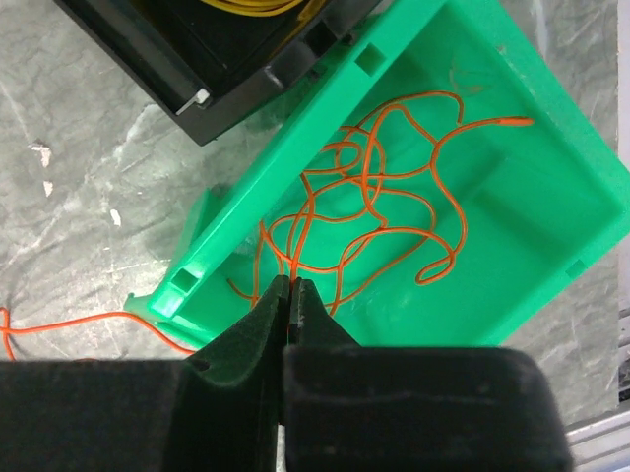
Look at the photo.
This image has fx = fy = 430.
How far from the camera would you say the point at (308,192) is? 204 mm.
What's the distance to the point at (620,331) from the camera position? 316 mm.
Of the point at (622,424) and the point at (373,236), which one is farther from the camera? The point at (622,424).
So how far away from us is the point at (614,262) in this picture? 266 mm.
In three-dimensional space, how far apart are the point at (614,262) and the point at (622,424)? 161 mm.
Depth estimate for the point at (345,142), please. 201 mm.
